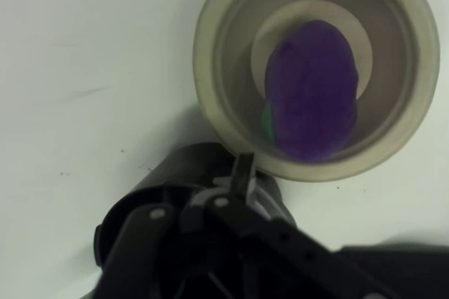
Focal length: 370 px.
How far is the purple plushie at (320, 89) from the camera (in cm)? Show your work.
Physical size ≈ 5.2 cm
Edge pixels: (267, 100), (357, 82)
Apparent size = √((357 − 267)² + (100 − 82)²) = 92 px
Distance from the camera = focal length × physical size ÷ apparent size = 370 × 5.2 ÷ 92 = 20.9 cm
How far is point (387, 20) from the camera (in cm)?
23.9
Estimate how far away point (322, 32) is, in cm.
21.6
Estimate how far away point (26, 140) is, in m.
0.294
